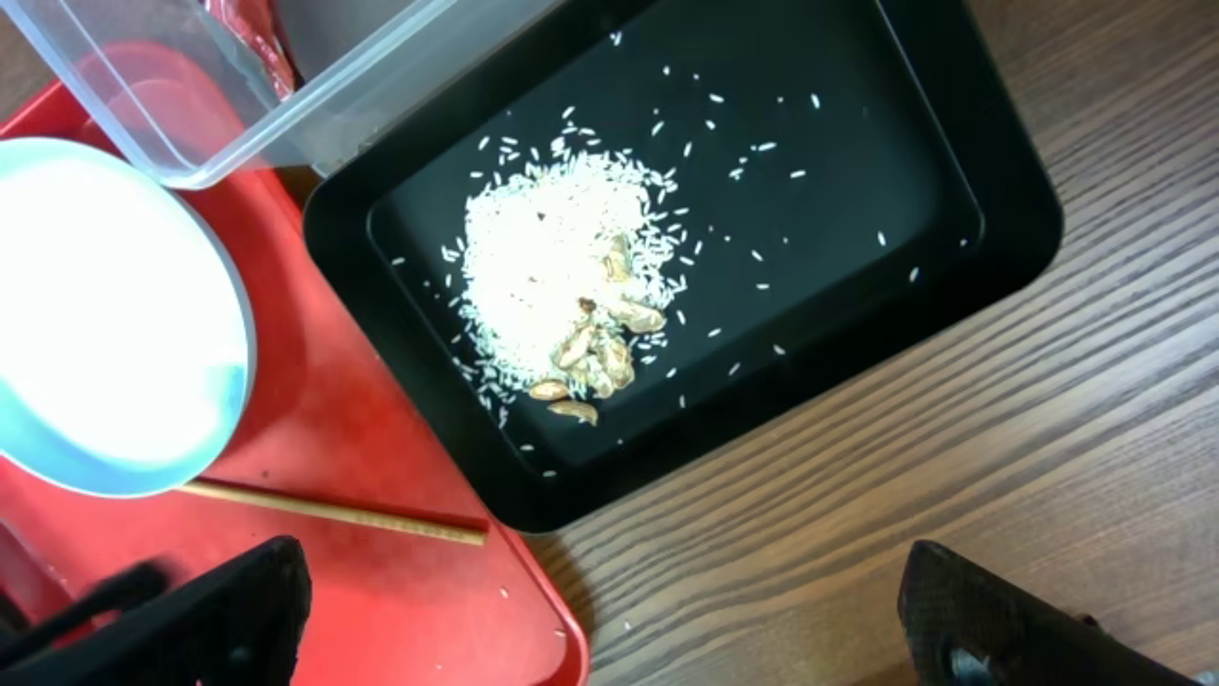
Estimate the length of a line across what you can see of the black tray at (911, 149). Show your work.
Actual size: about 27.3 cm
Opposite edges: (386, 358), (983, 46)
Size in the image = sqrt((983 - 386)^2 + (358 - 46)^2) = 674 px
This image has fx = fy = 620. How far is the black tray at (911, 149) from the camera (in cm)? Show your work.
Distance = focal length * actual size / size in the image = 620 * 27.3 / 674 = 25.1 cm
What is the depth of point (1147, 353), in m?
0.280
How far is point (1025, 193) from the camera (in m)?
0.243
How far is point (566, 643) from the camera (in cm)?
34.9
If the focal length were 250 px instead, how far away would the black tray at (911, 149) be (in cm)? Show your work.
Distance = focal length * actual size / size in the image = 250 * 27.3 / 674 = 10.1 cm
